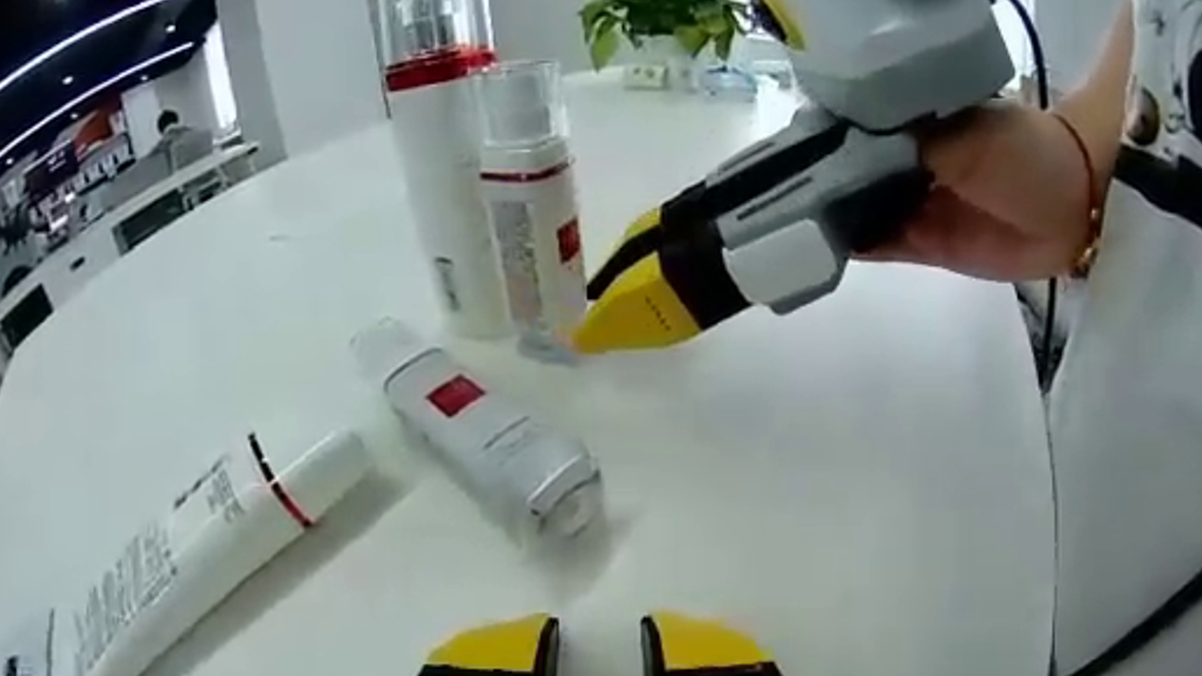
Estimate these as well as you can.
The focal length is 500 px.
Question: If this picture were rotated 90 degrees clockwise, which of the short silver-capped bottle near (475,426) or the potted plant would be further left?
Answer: The short silver-capped bottle

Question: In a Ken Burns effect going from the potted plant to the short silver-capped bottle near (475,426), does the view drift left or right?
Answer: Left

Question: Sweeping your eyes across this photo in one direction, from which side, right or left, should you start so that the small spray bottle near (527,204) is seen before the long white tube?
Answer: Right

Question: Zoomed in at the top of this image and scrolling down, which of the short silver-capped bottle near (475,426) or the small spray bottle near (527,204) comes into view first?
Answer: The small spray bottle

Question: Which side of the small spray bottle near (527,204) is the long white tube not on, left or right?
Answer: Right

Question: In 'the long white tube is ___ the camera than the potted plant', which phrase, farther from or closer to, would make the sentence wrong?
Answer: Farther from

